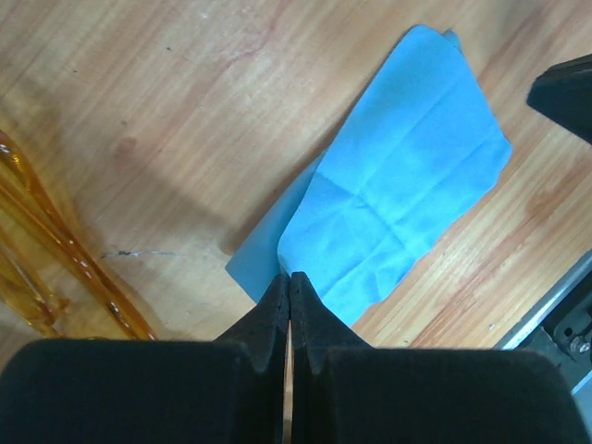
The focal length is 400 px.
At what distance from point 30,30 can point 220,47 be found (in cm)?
5.7

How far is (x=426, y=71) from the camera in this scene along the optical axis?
0.549ft

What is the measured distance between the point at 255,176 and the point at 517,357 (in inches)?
5.40

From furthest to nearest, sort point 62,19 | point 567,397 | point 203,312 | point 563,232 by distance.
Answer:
point 563,232 → point 203,312 → point 62,19 → point 567,397

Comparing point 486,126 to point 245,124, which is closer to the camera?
point 245,124

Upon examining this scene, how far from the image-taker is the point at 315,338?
83mm

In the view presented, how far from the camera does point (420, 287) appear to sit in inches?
8.79

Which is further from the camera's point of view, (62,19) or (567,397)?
(62,19)

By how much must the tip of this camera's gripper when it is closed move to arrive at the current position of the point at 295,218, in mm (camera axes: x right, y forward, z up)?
(2, 15, 21)

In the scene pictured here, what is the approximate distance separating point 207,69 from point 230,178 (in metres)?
0.04

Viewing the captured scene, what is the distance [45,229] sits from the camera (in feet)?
0.43

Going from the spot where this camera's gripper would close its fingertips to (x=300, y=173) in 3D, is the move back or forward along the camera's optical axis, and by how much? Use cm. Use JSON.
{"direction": "forward", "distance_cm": 2.0}

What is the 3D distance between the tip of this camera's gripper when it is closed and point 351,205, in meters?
0.05

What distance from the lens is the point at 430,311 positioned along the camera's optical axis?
235 millimetres

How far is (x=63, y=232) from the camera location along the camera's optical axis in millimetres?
136

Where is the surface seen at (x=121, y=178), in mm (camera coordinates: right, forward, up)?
(-63, 144, 16)

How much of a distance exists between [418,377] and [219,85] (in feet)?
0.44

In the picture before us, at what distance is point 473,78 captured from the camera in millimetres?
177

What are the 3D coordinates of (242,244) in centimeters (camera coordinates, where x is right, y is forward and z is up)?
(-2.1, 16.1, -0.9)

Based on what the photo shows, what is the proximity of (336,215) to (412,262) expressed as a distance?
59mm

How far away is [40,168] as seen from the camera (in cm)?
13.3

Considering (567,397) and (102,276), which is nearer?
(567,397)

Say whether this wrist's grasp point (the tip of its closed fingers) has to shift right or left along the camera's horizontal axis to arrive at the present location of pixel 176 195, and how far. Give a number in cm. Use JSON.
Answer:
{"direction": "left", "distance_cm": 4.4}

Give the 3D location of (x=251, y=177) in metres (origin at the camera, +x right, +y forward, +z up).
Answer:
(-0.018, 0.162, 0.018)

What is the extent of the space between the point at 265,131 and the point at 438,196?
0.311ft

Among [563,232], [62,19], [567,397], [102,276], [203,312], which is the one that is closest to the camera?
[567,397]

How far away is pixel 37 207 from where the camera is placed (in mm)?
125
